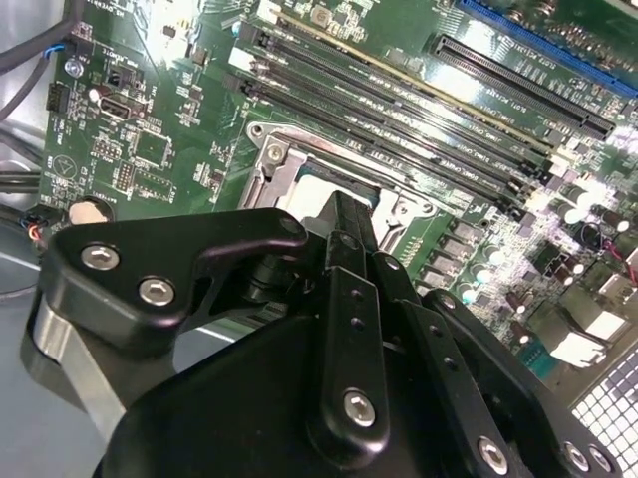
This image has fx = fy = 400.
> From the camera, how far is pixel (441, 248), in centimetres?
21.4 centimetres
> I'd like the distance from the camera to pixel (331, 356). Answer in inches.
2.9 inches
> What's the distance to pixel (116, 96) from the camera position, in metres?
0.182 metres
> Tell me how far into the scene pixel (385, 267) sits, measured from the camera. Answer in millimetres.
127 millimetres
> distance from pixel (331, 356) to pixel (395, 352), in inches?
1.1 inches
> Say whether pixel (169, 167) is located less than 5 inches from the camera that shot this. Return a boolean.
false
